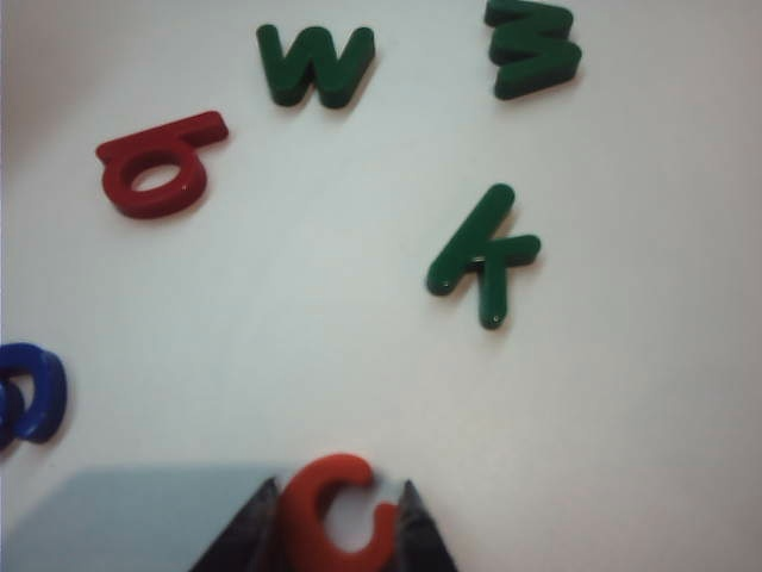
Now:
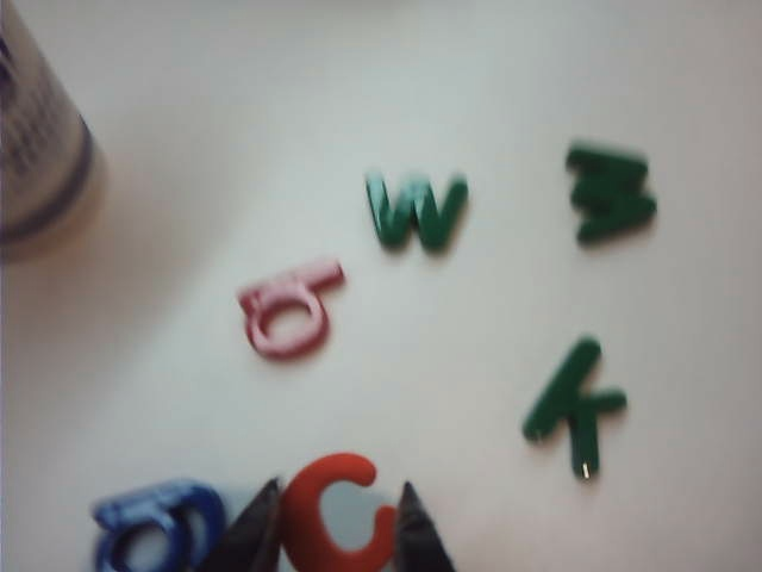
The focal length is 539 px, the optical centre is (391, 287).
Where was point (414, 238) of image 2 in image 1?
[311, 92]
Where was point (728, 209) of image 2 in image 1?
[656, 62]
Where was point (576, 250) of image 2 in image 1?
[493, 102]
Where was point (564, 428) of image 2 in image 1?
[472, 278]
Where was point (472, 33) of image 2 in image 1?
out of view
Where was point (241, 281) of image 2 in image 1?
[106, 138]
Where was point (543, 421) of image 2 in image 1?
[449, 270]
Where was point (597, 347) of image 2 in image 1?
[511, 195]
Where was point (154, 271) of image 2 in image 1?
[5, 128]
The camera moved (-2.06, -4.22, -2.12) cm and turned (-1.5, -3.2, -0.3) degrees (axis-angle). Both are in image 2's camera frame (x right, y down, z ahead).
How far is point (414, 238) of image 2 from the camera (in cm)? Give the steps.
Match in image 1: (311, 92)
Lens distortion: small
Corrected for the turn = (311, 92) rotated by (1.5, 3.2, 0.3) degrees = (342, 77)
Disparity in y = 77 − 238 = -161 px
Pixels from centre = 77 − 287 = -210 px
Depth = (focal length × move down − pixels from centre × move ahead) ÷ disparity = (539 × (-4.22) − (-210) × (-2.12)) ÷ (-161) = (-2274.58 − 445.2) ÷ (-161) = -2719.78 ÷ (-161) = 16.9 cm
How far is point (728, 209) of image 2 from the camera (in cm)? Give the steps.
Match in image 1: (656, 62)
Lens distortion: small
Corrected for the turn = (656, 62) rotated by (1.5, 3.2, 0.3) degrees = (699, 40)
Disparity in y = 40 − 209 = -169 px
Pixels from centre = 40 − 287 = -247 px
Depth = (focal length × move down − pixels from centre × move ahead) ÷ disparity = (539 × (-4.22) − (-247) × (-2.12)) ÷ (-169) = (-2274.58 − 523.64) ÷ (-169) = -2798.22 ÷ (-169) = 16.6 cm
